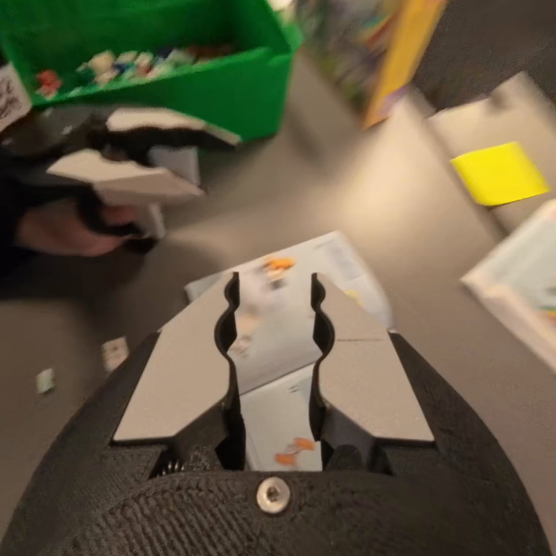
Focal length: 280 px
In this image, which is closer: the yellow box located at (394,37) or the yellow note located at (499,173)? Looks like the yellow box.
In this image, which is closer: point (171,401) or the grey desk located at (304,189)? Looks like point (171,401).
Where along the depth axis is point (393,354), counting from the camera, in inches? It's 3.3 inches away.
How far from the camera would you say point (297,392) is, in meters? About 0.249 meters from the camera.
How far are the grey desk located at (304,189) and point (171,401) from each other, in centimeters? The distance is about 30.9 centimeters.
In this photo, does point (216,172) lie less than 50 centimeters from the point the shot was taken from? Yes
